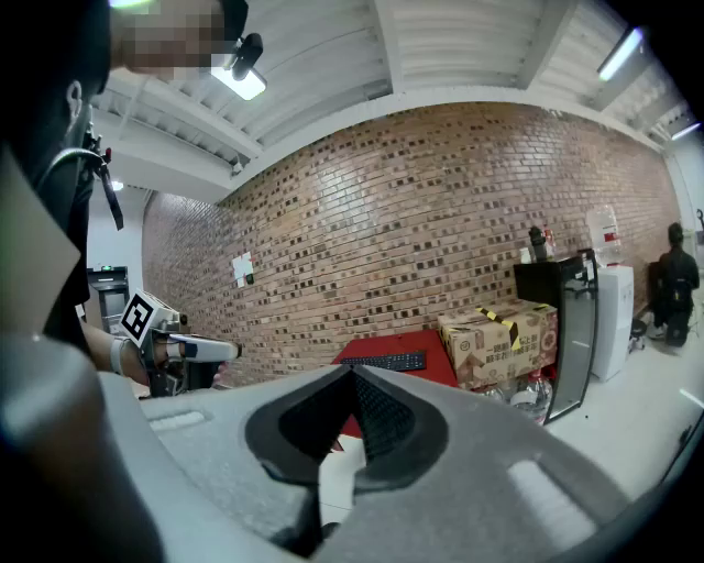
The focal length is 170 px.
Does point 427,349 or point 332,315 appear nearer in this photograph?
point 427,349

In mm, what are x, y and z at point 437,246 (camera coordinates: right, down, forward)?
(559, -250, 1020)

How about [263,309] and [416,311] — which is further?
[263,309]

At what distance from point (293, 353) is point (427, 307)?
47.07 inches

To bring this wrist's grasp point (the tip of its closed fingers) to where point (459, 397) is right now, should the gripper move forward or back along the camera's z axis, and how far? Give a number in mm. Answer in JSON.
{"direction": "back", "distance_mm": 48}

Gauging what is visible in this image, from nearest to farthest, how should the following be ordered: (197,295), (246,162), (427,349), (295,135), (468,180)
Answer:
(427,349)
(468,180)
(295,135)
(246,162)
(197,295)

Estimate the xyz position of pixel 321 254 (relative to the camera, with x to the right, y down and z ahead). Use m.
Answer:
(-0.237, -0.231, 1.251)

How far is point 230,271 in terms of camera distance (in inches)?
61.97

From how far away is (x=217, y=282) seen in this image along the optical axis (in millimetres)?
1665

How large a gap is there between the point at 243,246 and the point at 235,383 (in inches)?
69.40

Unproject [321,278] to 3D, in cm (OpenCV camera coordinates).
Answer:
(-23.8, -4.5, 126.6)

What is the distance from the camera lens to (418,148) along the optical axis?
983 mm

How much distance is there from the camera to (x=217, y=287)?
65.82 inches

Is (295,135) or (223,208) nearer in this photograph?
(295,135)

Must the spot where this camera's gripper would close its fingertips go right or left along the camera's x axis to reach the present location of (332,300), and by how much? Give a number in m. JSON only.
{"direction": "left", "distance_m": 0.144}

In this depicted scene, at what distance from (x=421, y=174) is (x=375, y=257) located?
0.69 meters

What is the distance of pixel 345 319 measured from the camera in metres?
1.23

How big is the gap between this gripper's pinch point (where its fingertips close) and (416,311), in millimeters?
1083

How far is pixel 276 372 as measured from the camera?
1.49 meters

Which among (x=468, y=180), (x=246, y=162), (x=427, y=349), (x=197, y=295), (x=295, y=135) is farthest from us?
(x=197, y=295)

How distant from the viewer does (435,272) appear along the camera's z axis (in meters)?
1.04

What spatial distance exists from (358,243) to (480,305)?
3.114 ft

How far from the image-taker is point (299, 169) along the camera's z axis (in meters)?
1.26

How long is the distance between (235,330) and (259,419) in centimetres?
208.4

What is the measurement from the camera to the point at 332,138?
115.3 cm

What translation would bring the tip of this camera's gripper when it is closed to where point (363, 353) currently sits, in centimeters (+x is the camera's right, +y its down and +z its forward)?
(7.0, 35.1, 82.7)

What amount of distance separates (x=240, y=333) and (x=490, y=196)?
8.471ft
